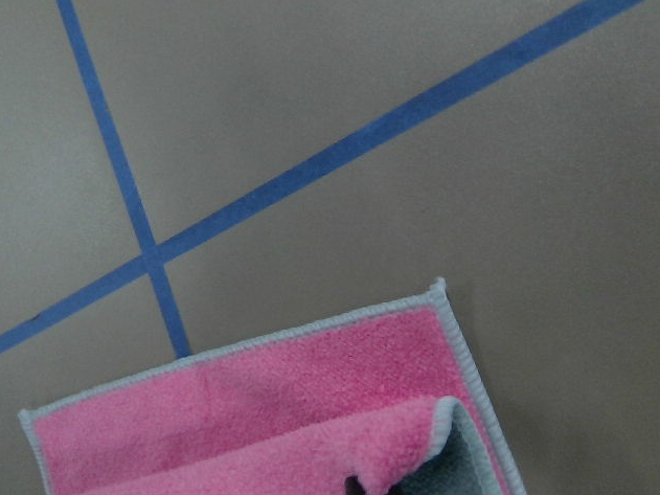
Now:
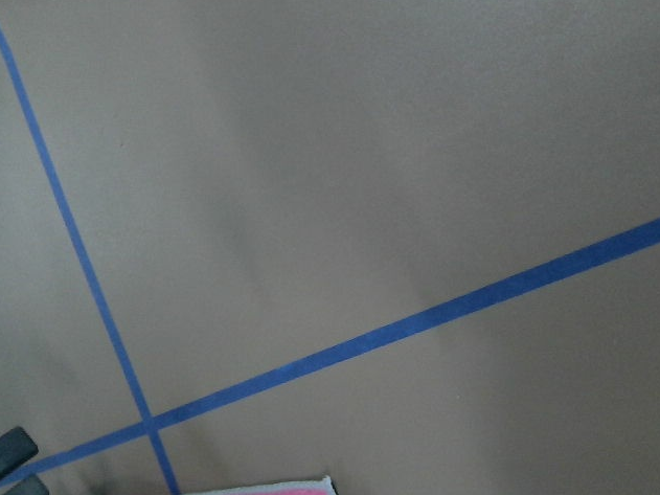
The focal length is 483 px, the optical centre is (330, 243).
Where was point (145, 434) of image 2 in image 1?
[145, 273]
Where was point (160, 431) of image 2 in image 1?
[166, 265]
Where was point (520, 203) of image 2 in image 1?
out of view
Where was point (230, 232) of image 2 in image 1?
out of view
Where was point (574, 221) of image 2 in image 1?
out of view
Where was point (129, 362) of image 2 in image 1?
[127, 173]
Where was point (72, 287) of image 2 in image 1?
[56, 84]
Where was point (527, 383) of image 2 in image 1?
out of view
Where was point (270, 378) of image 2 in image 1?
[340, 152]
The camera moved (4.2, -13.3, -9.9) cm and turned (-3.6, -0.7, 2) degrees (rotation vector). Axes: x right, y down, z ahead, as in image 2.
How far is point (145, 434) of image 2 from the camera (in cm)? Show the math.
In image 1: (145, 273)
Lens distortion: small
Without the rotation = (145, 273) rotated by (3.6, 0.7, -2) degrees = (153, 249)
Disparity in y = 249 − 434 = -185 px
Pixels from centre = 249 − 243 = 6 px
Depth = (focal length × move down − pixels from centre × move ahead) ÷ disparity = (483 × (-13.3) − 6 × (-9.9)) ÷ (-185) = (-6423.9 − (-59.4)) ÷ (-185) = -6364.5 ÷ (-185) = 34.4 cm
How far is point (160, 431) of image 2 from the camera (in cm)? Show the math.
In image 1: (166, 265)
Lens distortion: small
Without the rotation = (166, 265) rotated by (3.6, 0.7, -2) degrees = (173, 240)
Disparity in y = 240 − 431 = -191 px
Pixels from centre = 240 − 243 = -3 px
Depth = (focal length × move down − pixels from centre × move ahead) ÷ disparity = (483 × (-13.3) − (-3) × (-9.9)) ÷ (-191) = (-6423.9 − 29.7) ÷ (-191) = -6453.6 ÷ (-191) = 33.8 cm
